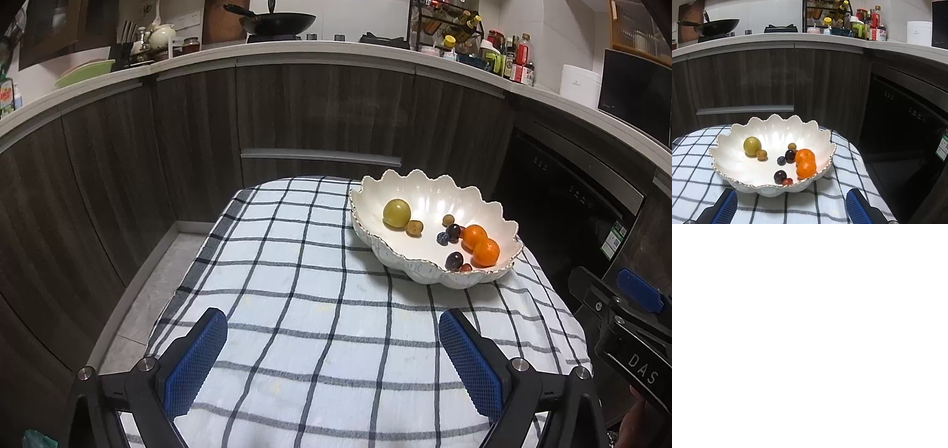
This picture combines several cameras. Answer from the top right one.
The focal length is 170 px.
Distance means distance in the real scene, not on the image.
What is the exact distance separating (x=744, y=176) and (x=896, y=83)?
633 mm

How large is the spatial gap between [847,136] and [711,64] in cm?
89.0

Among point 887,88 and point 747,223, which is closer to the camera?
point 747,223

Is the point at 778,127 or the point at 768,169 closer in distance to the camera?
the point at 768,169

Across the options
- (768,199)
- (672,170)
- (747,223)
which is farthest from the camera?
(672,170)

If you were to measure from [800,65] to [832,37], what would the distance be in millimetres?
216

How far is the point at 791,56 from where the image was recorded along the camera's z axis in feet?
2.663

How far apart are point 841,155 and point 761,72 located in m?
0.601

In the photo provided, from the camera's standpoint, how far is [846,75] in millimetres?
882

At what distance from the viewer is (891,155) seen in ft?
2.161

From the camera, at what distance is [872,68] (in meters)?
0.821

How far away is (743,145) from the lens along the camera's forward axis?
39.6cm

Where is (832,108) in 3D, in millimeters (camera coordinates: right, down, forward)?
(126, -22, 943)

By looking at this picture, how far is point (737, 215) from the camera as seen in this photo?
24.3cm

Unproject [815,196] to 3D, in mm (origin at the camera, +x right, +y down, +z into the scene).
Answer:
(13, 164, 300)

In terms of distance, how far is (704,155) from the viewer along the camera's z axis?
0.393 metres

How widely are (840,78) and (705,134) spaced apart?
0.693 m

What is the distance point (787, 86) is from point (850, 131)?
1.520ft

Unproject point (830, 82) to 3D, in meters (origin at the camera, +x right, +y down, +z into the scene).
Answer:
(0.107, -0.159, 0.885)

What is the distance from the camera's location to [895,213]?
1.787ft

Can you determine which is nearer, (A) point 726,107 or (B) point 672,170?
(B) point 672,170

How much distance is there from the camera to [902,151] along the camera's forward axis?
1.906 feet

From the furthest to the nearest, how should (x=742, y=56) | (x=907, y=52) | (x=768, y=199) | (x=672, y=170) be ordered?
(x=742, y=56)
(x=907, y=52)
(x=672, y=170)
(x=768, y=199)
